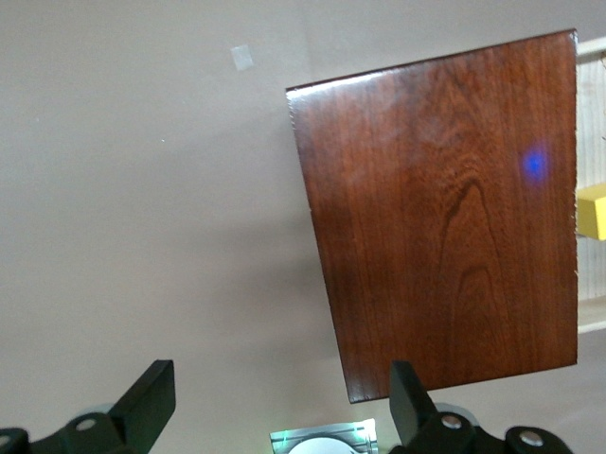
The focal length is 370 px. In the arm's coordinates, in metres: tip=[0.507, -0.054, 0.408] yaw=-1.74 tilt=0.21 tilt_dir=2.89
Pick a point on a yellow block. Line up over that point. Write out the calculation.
Yellow block: at (590, 198)
Spot straight below the gripper: (303, 193)
Error right in the picture ≈ 0.331 m
Error up in the picture ≈ 0.017 m
Picture right, in the arm's axes = (cos(yaw), sin(yaw)) = (cos(-1.74), sin(-1.74)) = (-0.168, -0.986)
Picture up, in the arm's axes = (-sin(yaw), cos(yaw)) = (0.986, -0.168)
Move = error right × picture right + error up × picture up = 0.331 × (-0.168, -0.986) + 0.017 × (0.986, -0.168) = (-0.039, -0.329) m
Target = tip + move = (0.507, -0.054) + (-0.039, -0.329) = (0.468, -0.383) m
Length of the move = √((-0.039)² + (-0.329)²) = 0.331 m
Lined up before the move (within 0.02 m)? 0.331 ≥ 0.02, so no
